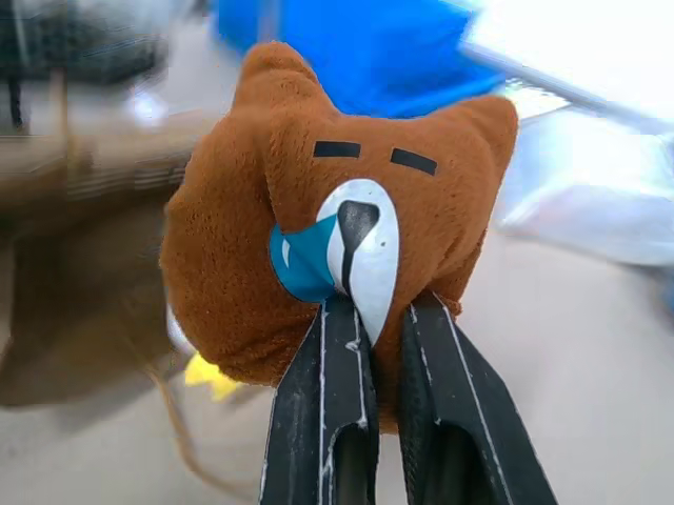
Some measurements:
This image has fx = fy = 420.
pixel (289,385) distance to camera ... 66 mm.
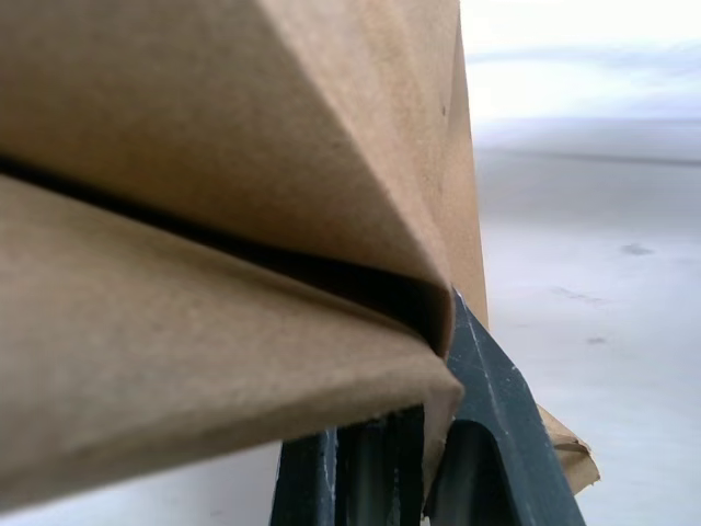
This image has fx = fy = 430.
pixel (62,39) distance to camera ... 45 mm.
